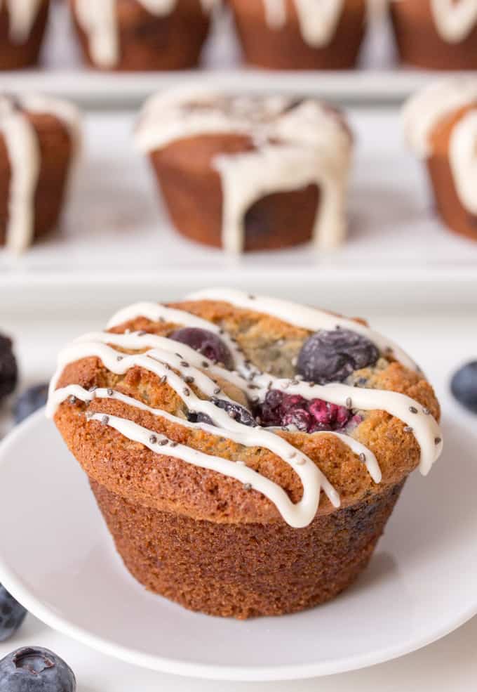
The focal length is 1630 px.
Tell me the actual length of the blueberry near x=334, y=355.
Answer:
Approx. 1.5 centimetres.
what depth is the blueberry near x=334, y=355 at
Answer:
Approx. 30.1 centimetres.
